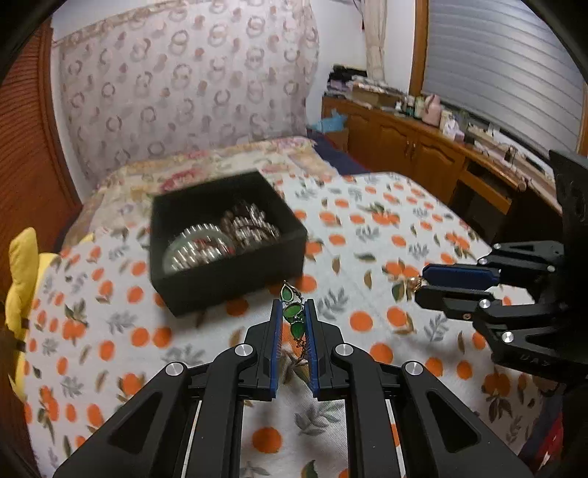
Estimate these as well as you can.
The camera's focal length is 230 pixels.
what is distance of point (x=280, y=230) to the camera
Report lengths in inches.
Around 9.0 inches.

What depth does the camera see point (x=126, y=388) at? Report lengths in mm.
121 millimetres.

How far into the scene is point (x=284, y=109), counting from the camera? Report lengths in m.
Estimated at 1.803 metres.

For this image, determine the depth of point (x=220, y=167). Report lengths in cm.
Looks like 104.4 centimetres.

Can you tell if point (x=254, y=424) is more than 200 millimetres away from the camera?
Nope.

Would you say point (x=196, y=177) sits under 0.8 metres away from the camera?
Nope.

